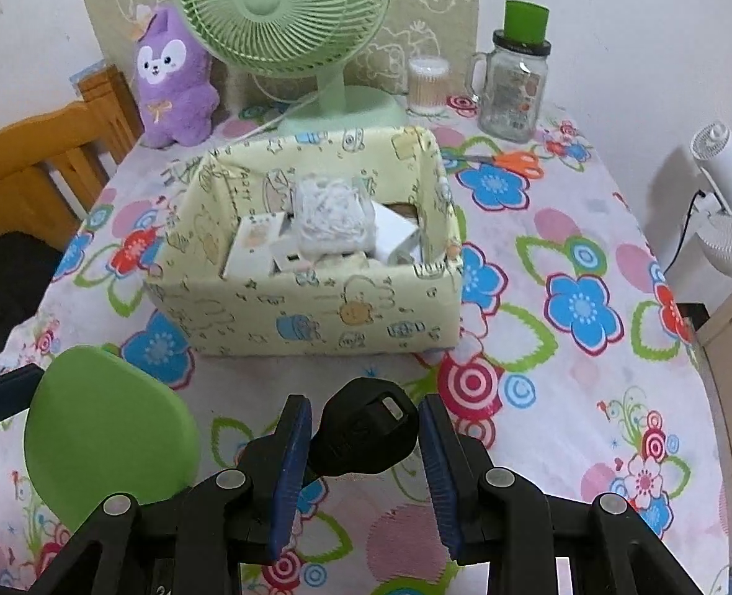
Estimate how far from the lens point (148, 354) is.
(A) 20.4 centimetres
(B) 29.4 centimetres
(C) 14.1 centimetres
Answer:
(B) 29.4 centimetres
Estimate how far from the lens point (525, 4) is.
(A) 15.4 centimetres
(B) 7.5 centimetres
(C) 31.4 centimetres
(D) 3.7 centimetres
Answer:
(C) 31.4 centimetres
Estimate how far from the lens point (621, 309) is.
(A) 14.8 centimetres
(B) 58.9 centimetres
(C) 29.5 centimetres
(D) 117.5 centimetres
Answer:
(C) 29.5 centimetres
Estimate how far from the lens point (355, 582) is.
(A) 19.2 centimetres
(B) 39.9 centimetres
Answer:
(A) 19.2 centimetres
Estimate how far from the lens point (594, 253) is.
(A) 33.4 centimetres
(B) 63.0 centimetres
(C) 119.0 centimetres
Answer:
(A) 33.4 centimetres
